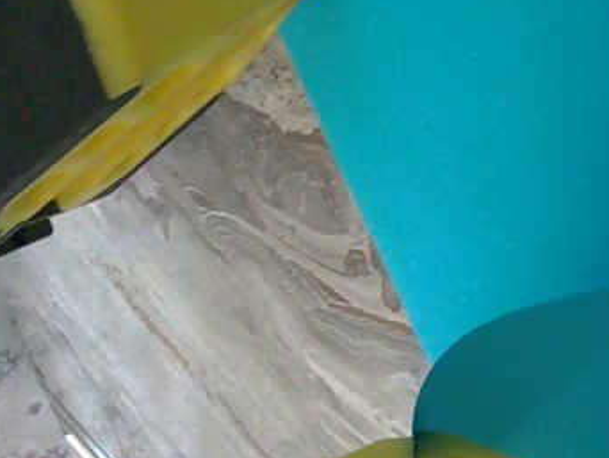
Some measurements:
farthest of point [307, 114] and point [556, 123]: point [307, 114]
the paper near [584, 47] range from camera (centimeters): 8.2
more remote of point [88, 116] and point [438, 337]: point [438, 337]
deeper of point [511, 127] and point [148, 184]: point [148, 184]
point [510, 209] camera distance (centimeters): 10.5
